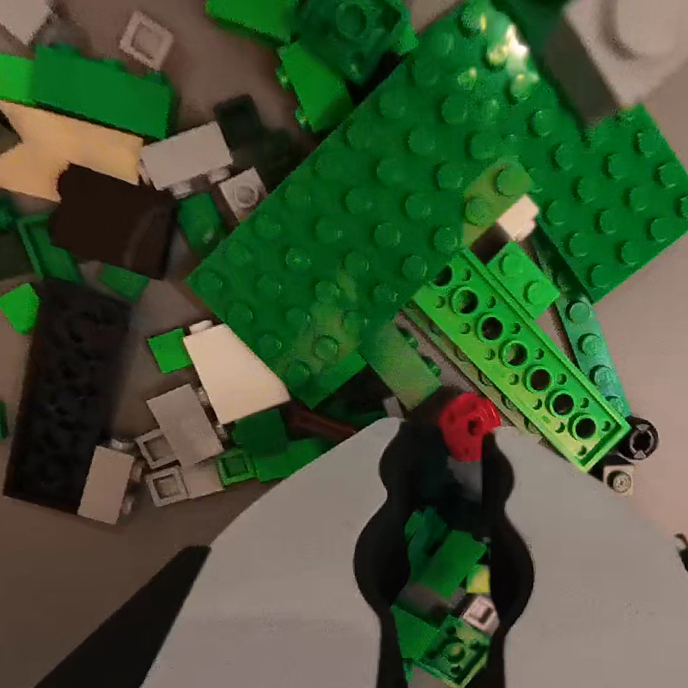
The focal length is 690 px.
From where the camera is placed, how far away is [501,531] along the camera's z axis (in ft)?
0.315

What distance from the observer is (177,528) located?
16.3 centimetres

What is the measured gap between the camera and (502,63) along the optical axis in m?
0.150

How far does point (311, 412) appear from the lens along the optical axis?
0.155 m

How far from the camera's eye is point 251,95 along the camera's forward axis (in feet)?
0.520
